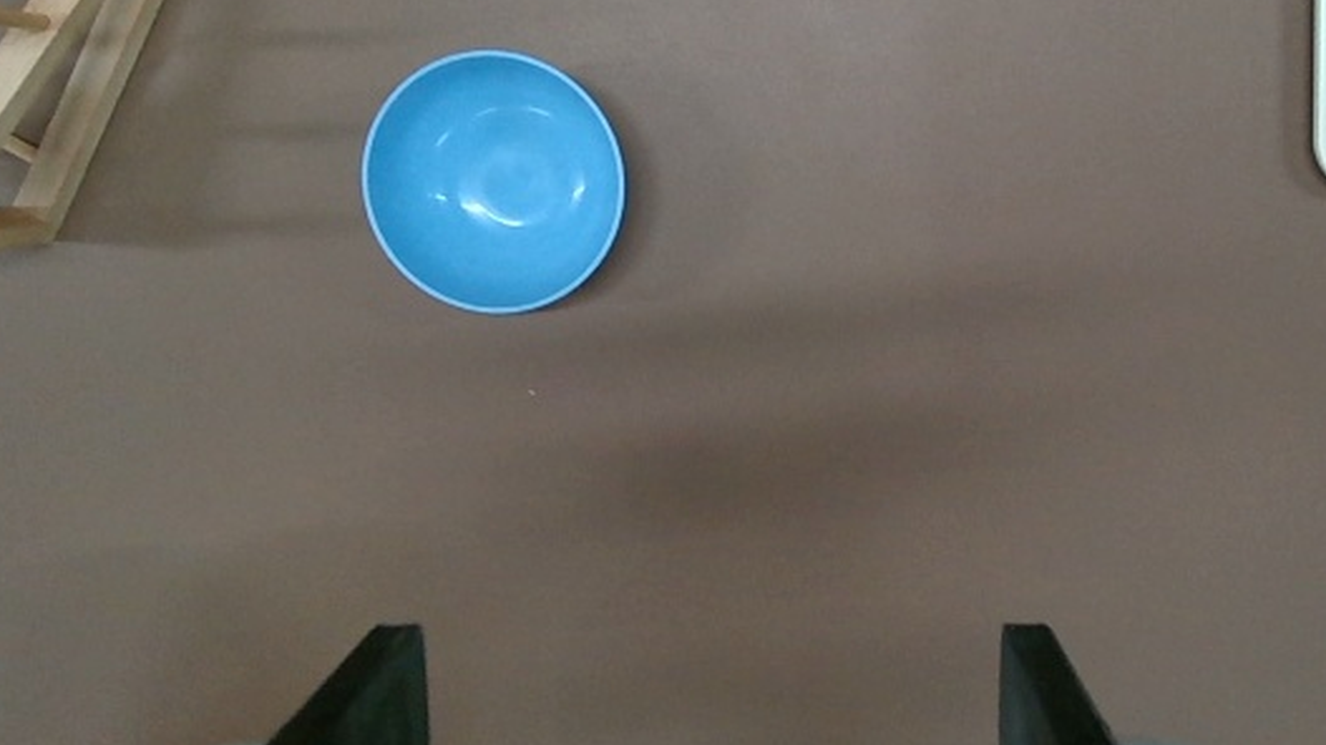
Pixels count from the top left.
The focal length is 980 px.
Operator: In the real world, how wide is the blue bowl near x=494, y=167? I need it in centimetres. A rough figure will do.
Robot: 13 cm
